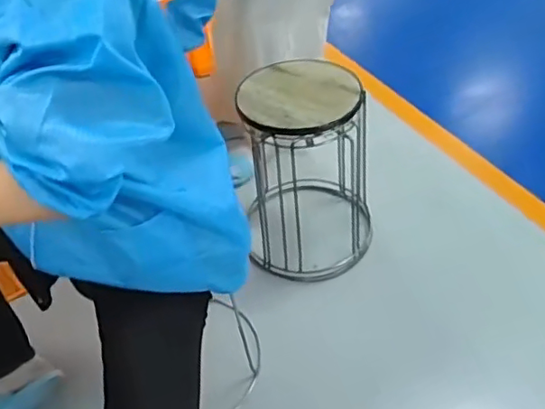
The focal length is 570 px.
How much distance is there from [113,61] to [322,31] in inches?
42.72

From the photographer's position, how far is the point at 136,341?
0.840 metres

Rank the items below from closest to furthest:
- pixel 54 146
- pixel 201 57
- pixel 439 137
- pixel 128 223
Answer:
pixel 54 146, pixel 128 223, pixel 439 137, pixel 201 57

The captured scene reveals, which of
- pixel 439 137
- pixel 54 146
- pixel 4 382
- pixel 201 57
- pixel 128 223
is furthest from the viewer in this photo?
pixel 201 57

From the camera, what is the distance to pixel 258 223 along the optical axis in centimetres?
145.9

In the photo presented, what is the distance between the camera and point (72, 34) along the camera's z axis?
0.546 metres

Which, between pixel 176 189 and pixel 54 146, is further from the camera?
pixel 176 189

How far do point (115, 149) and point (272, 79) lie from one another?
0.893 m

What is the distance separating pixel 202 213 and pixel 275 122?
46.8 cm

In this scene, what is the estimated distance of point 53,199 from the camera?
0.602 metres

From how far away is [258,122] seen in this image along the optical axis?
1232mm

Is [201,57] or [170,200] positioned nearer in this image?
[170,200]

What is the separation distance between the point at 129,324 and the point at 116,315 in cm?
3.0

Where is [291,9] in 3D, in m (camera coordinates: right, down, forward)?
(0.051, -0.516, 1.503)

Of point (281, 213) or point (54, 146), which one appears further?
point (281, 213)

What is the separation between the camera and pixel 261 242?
1502 millimetres

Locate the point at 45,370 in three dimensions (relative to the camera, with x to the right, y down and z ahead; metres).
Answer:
(-0.526, 0.385, 1.330)

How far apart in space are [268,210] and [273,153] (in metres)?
0.174

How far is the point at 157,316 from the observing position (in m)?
0.851

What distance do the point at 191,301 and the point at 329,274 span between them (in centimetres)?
76.0

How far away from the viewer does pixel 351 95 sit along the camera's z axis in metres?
1.309

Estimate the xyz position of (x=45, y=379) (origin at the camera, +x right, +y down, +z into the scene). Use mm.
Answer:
(-522, 402, 1319)

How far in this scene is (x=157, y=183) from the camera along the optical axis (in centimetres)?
78.2
